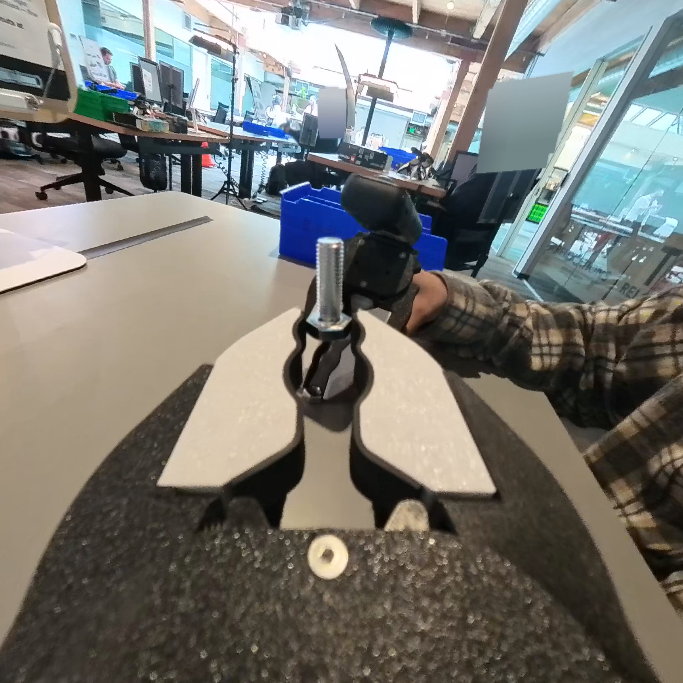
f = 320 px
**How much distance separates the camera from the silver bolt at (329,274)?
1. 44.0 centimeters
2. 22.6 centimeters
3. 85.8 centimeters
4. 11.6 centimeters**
4. 11.6 centimeters

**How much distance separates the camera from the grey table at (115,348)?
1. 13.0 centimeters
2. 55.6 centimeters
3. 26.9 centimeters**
3. 26.9 centimeters

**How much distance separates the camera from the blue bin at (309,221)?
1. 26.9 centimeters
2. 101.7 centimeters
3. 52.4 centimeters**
3. 52.4 centimeters

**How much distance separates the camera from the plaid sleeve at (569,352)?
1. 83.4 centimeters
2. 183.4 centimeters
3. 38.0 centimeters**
3. 38.0 centimeters

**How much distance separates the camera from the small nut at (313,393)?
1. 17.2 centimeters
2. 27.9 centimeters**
2. 27.9 centimeters

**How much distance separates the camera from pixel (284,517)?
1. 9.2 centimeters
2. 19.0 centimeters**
2. 19.0 centimeters

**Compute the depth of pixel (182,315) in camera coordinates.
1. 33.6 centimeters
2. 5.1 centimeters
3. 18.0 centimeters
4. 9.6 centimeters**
1. 33.6 centimeters

